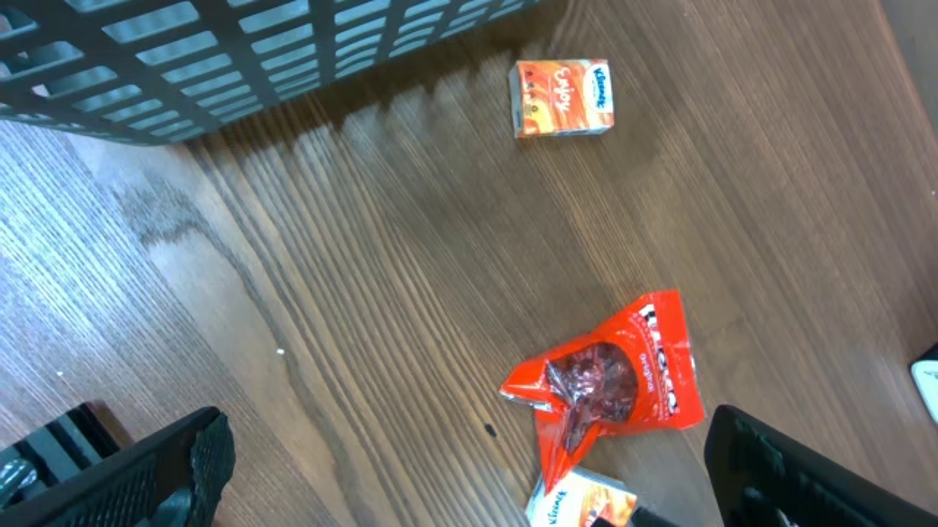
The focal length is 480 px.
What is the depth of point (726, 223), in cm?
41.3
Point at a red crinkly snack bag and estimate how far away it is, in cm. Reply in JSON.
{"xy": [610, 385], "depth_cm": 34.3}
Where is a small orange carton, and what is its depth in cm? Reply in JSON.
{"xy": [562, 88], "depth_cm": 34.9}
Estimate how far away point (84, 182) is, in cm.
30.9
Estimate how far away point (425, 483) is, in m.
0.359
